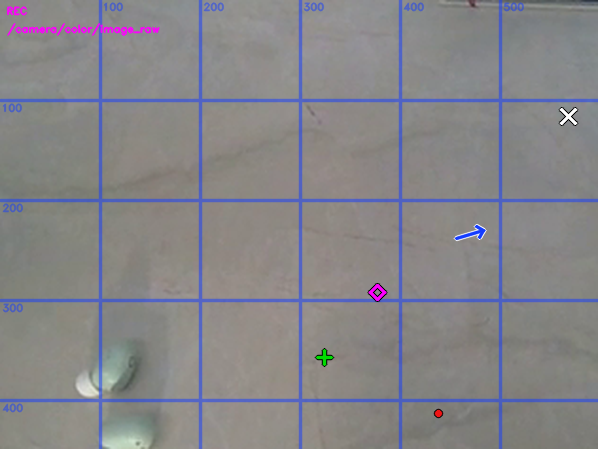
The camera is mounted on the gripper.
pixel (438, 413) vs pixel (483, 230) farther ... pixel (483, 230)
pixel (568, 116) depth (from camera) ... 31.9 cm
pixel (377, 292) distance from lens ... 29.3 cm
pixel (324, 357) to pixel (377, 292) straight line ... 3.4 cm
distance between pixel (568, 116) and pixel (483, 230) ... 6.8 cm
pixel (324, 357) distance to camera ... 28.1 cm
